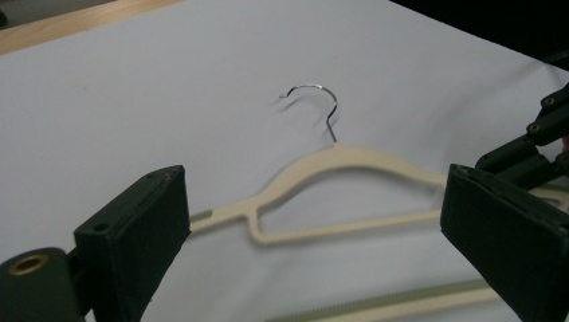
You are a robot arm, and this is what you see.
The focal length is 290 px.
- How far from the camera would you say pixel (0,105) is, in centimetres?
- ~24.7 centimetres
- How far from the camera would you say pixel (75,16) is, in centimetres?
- ~38.1 centimetres
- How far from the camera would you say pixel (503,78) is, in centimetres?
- ~35.0 centimetres
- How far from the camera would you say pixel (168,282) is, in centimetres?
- ~17.2 centimetres
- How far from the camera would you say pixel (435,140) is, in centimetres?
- ~27.2 centimetres
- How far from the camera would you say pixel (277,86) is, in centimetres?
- ~30.0 centimetres
